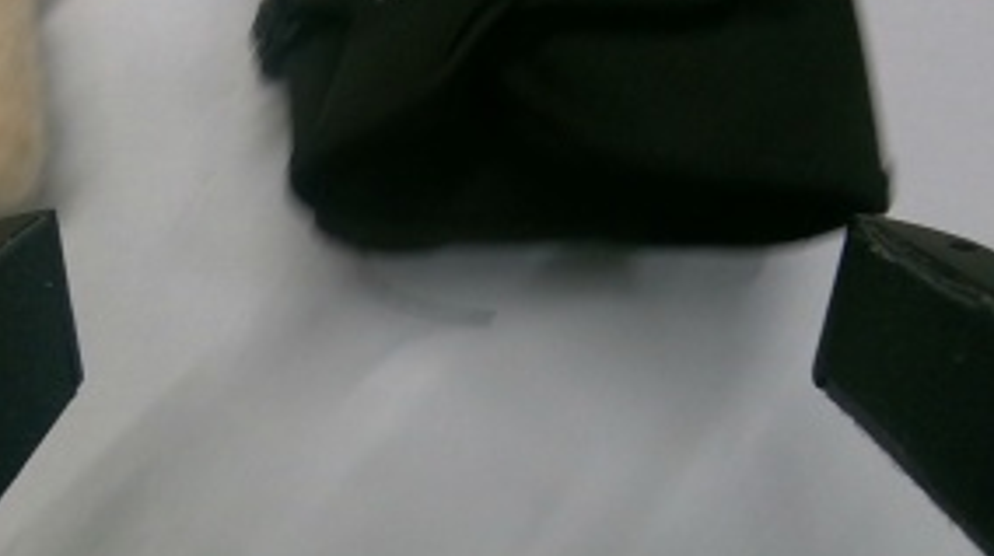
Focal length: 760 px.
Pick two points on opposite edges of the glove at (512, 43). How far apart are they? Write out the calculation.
Physical span ≈ 10.2 cm
Edge pixels: (260, 43), (859, 43)
Span in the image = 859 - 260 = 599 px
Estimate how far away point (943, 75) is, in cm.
16.3
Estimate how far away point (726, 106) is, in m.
0.11
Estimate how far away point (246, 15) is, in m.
0.16
